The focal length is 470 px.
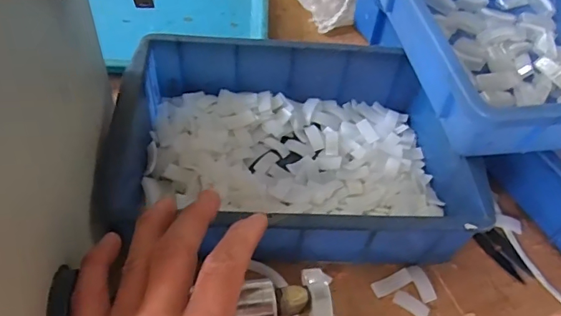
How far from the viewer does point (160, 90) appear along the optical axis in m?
0.489

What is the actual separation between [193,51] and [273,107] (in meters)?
0.096

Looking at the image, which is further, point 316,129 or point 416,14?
point 316,129

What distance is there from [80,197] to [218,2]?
1.315ft

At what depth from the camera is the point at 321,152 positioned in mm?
472

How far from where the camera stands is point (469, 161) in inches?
15.02

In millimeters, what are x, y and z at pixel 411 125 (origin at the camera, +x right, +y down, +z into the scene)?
(138, -34, 502)

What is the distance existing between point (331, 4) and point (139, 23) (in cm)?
24.2

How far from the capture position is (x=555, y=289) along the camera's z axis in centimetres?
41.2

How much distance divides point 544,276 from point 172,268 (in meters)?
0.352

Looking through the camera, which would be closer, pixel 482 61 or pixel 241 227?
pixel 241 227

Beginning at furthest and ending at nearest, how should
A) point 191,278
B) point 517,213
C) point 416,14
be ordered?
point 517,213
point 416,14
point 191,278

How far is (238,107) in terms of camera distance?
47.9 cm

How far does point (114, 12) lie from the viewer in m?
0.585

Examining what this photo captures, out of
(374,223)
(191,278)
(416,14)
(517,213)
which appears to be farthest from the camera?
(517,213)

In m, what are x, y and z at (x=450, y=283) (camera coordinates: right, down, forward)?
(0.147, 0.108, 0.410)

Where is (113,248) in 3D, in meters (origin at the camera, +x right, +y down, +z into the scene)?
(-0.091, 0.050, 0.258)

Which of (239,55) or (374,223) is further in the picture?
(239,55)

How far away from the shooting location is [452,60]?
1.189 ft

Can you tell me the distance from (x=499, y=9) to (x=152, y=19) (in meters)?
0.408

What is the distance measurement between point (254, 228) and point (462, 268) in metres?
0.253

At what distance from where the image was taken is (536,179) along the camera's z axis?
1.399 ft

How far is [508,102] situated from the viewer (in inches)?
16.60
